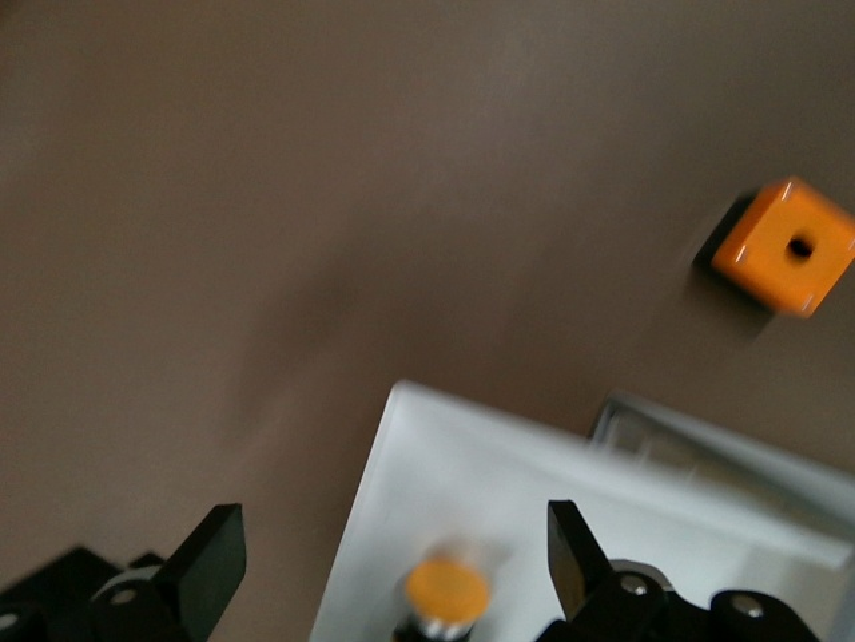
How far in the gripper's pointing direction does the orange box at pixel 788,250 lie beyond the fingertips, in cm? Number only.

24.4

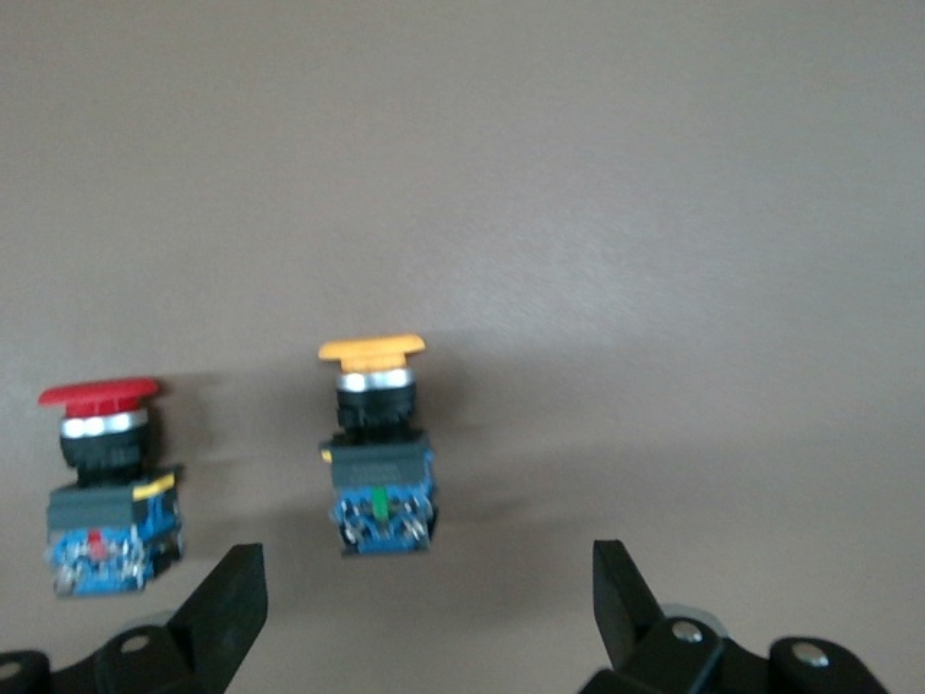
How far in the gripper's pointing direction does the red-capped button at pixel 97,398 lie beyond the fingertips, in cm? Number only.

4.5

